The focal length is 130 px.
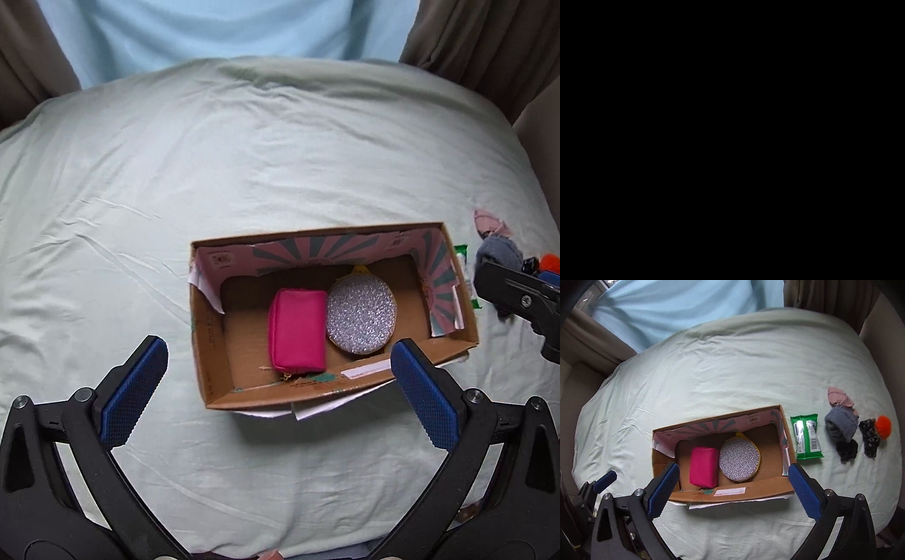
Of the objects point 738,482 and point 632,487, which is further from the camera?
point 632,487

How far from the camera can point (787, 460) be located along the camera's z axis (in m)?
0.230

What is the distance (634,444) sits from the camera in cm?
41.8

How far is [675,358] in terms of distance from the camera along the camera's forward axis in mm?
483

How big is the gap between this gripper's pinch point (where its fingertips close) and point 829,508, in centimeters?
9.8

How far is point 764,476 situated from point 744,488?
6.3cm

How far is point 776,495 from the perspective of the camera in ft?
0.632

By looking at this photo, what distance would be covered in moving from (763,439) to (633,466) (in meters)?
0.472

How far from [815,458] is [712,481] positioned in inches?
9.78

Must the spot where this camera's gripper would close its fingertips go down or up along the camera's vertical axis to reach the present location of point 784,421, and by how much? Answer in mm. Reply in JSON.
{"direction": "up", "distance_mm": 42}

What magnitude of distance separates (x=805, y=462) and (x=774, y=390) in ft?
0.664

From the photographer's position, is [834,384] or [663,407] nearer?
[834,384]

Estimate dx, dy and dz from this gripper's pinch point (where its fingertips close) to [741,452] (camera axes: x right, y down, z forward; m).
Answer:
(0.022, 0.027, 0.172)

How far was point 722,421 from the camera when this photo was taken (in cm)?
27.0

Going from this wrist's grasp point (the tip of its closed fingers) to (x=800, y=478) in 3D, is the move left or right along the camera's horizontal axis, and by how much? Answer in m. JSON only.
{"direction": "right", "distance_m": 0.054}

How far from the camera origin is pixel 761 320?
39.6 cm

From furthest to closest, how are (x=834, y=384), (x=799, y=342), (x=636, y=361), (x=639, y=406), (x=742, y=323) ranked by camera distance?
(x=636, y=361) → (x=639, y=406) → (x=742, y=323) → (x=799, y=342) → (x=834, y=384)

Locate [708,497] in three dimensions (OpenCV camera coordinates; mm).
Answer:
(-44, 142, 233)

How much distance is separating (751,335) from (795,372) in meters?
0.225

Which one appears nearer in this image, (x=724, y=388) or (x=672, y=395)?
(x=724, y=388)

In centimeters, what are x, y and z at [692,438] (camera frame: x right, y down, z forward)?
(-10.5, 3.7, 34.5)

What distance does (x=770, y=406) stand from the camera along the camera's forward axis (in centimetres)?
24.3

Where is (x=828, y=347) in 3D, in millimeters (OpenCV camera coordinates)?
(353, -281, 324)

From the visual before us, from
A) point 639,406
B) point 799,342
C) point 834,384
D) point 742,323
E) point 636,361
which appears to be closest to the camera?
point 834,384

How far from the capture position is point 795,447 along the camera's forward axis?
0.284 meters

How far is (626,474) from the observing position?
39.5 cm

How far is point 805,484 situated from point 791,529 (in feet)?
0.901
